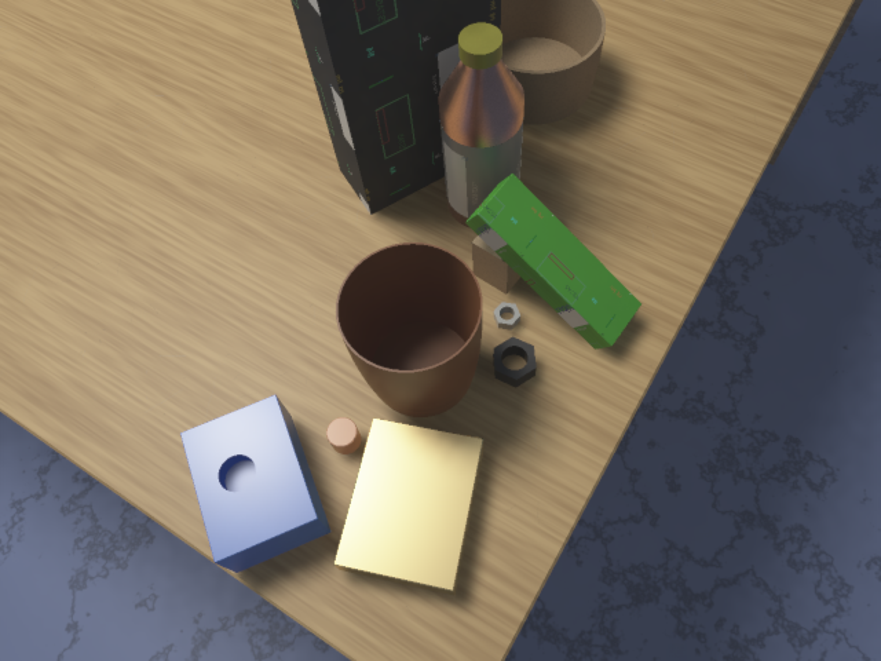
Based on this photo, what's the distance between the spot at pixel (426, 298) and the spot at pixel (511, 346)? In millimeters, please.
77mm
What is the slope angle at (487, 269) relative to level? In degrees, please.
90 degrees
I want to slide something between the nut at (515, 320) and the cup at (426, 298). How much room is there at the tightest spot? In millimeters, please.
28mm
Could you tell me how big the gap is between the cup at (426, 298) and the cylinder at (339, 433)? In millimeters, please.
27mm
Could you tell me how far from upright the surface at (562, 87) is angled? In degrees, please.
2 degrees
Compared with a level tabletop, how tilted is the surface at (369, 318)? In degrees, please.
85 degrees
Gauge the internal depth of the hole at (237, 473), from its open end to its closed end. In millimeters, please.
15mm
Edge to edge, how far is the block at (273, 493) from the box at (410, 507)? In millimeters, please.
13mm
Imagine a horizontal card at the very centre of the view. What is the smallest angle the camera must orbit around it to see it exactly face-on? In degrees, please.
26 degrees
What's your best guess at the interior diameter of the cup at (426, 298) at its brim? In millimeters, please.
96mm
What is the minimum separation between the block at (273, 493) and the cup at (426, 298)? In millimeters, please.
63mm
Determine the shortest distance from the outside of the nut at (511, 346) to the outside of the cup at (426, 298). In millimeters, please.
14mm
